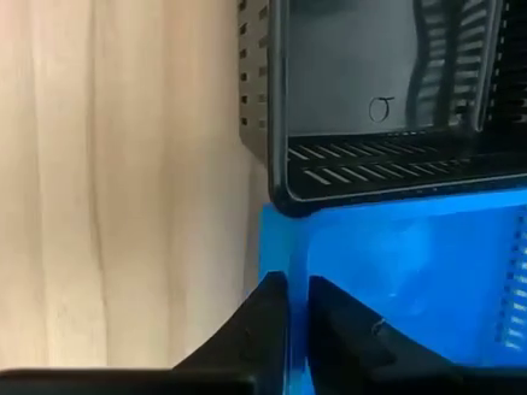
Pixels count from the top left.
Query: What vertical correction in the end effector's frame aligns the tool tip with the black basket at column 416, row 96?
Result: up by 4.6 cm
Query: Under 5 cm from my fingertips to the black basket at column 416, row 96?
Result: no
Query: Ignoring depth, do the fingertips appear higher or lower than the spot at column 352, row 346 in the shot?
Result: higher
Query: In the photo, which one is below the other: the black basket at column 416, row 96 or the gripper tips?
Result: the gripper tips
